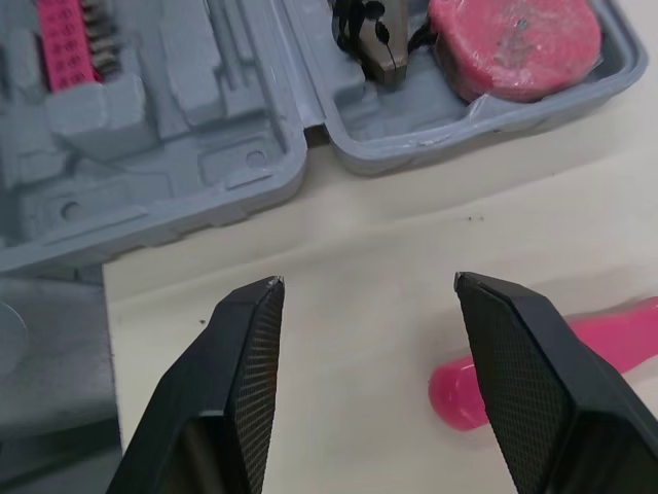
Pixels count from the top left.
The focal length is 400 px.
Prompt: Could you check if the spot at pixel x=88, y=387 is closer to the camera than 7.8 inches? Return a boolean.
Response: true

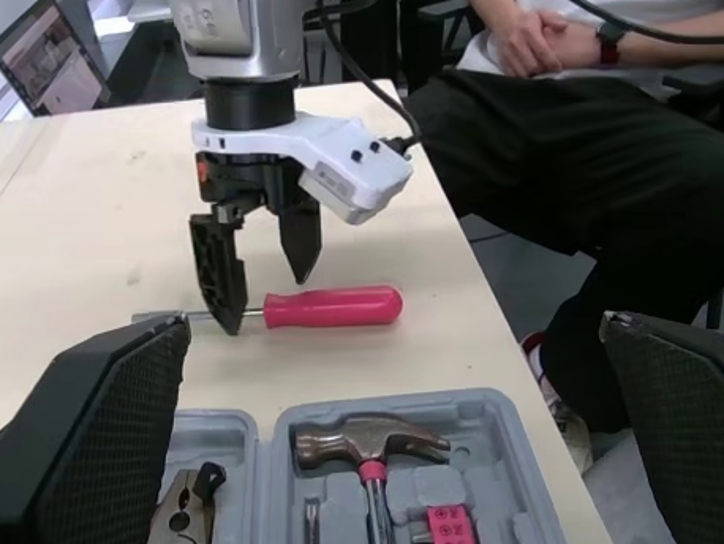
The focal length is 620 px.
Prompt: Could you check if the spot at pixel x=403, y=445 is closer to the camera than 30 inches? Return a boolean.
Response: true

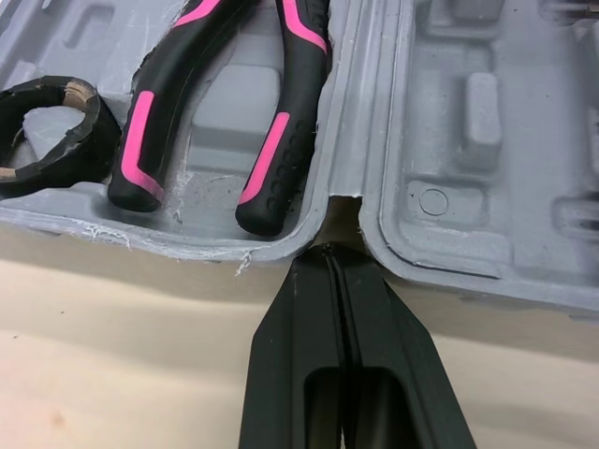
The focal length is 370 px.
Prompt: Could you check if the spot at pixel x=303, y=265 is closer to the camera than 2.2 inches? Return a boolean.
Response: false

